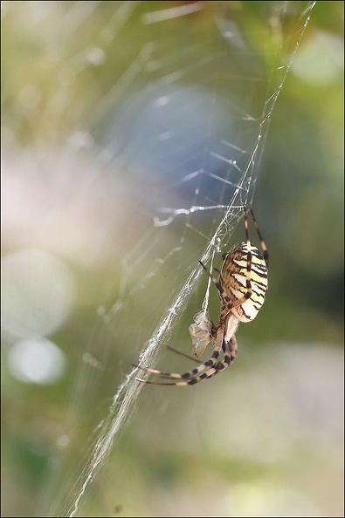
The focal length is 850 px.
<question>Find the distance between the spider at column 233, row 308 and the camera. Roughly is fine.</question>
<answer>Approximately 16 centimeters</answer>
